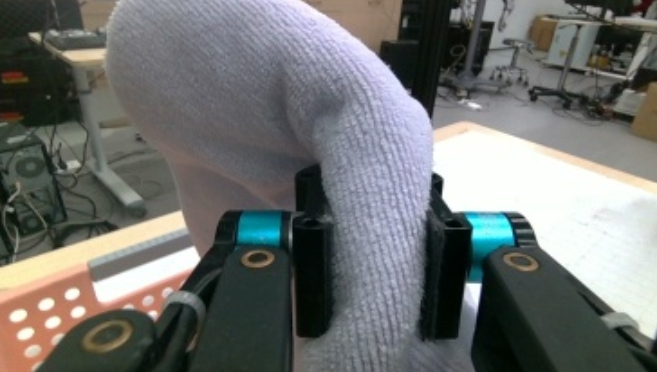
Q: Is pixel (387, 6) nearer to the camera than pixel (44, 289), or the other way round?
A: pixel (44, 289)
Q: What's the z-distance of pixel (55, 329) from the camera, in cm?
A: 27
Q: Quick one: pixel (11, 74) or pixel (244, 228), which is farther out from the camera?
A: pixel (11, 74)
Q: distance from camera to pixel (488, 112), in cm?
A: 308
